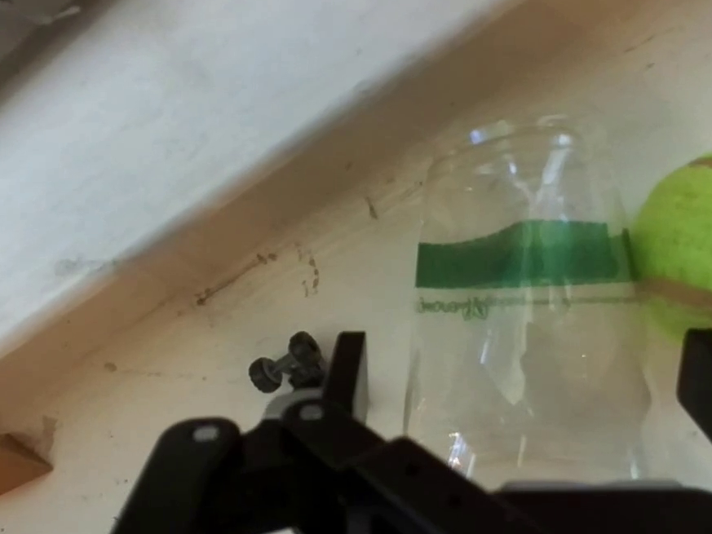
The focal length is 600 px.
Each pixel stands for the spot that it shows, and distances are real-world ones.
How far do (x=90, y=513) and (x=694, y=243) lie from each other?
9.96 inches

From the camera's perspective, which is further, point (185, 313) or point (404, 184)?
point (185, 313)

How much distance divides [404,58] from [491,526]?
0.331ft

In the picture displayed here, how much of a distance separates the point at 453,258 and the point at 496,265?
15 millimetres

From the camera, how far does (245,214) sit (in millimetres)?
227

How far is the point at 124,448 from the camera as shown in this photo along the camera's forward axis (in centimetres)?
25.3

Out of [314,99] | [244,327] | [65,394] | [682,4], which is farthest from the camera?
[65,394]

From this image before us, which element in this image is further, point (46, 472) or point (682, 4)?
point (46, 472)

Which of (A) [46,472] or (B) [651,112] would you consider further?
(A) [46,472]

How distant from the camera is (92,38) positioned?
15.3 cm

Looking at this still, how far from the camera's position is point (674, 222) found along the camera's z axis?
5.88 inches

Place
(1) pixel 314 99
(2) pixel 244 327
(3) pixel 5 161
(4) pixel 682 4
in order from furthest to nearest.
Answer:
(2) pixel 244 327 > (4) pixel 682 4 > (3) pixel 5 161 > (1) pixel 314 99

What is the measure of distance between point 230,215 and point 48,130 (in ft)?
0.254

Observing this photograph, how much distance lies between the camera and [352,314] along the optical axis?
224 millimetres

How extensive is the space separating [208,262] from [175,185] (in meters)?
0.083

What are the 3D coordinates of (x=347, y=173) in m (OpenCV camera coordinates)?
(-0.003, -0.034, 0.217)

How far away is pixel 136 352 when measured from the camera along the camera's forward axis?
246 mm

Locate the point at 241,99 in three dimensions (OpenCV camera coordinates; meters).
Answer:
(-0.027, -0.040, 0.146)

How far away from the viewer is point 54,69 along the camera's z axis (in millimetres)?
157

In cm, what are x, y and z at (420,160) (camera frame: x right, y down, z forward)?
(2.3, -3.8, 21.0)

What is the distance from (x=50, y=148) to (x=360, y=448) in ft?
0.376

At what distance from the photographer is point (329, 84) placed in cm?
14.0

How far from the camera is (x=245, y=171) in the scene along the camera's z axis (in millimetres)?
149
